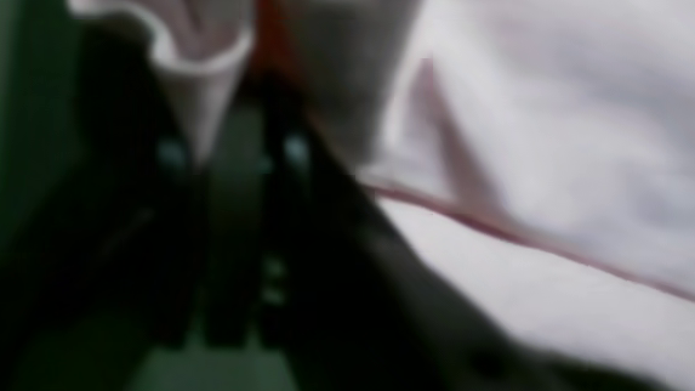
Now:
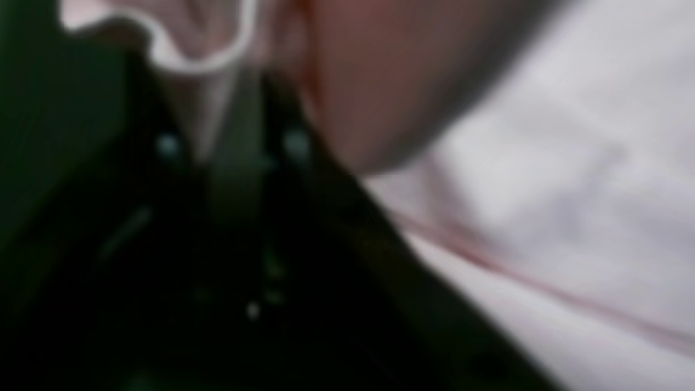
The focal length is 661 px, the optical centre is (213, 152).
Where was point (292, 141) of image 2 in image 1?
on the gripper
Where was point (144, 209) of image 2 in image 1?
on the gripper
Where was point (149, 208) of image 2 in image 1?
on the gripper
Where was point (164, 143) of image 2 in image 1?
on the gripper
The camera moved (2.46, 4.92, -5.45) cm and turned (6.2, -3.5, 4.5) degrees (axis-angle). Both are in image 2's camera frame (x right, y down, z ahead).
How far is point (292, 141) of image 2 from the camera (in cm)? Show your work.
Match in image 1: it moves with the camera, so can't triangulate
Depth by eye ≈ 9.7 cm
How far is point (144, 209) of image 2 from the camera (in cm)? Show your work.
Match in image 1: it moves with the camera, so can't triangulate
Depth by eye ≈ 8.8 cm
